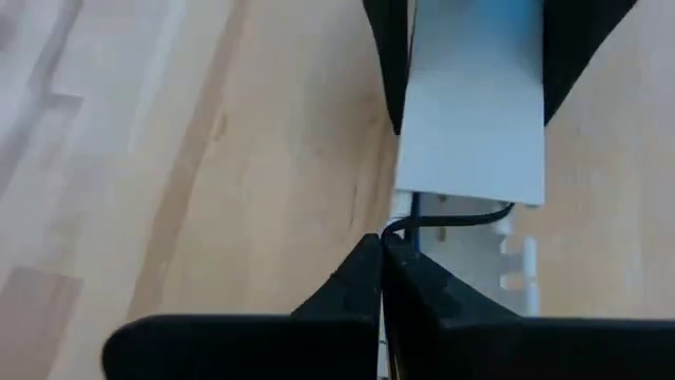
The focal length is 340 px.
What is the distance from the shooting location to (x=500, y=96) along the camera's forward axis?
0.420 feet

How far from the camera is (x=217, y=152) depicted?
184mm

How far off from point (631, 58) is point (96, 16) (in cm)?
31.3

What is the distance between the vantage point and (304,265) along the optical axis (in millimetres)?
163

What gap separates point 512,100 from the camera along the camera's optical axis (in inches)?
5.04

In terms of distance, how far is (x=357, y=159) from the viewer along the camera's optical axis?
0.572 ft

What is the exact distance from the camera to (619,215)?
154mm

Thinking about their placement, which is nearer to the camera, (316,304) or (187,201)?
(316,304)

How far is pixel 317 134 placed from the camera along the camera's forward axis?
181 millimetres

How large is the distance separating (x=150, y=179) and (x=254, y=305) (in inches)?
3.51

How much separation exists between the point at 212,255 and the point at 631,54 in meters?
0.24

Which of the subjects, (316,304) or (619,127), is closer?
(316,304)

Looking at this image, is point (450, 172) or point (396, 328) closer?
point (396, 328)

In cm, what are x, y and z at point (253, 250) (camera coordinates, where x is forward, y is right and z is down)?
(16.7, -4.2, 2.8)

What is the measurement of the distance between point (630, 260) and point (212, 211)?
0.20 metres

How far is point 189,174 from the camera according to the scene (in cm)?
18.1

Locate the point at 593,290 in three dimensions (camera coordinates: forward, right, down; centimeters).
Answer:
(14.7, 11.0, 4.2)

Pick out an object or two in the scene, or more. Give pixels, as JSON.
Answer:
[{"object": "thin black wire", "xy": [448, 220]}]
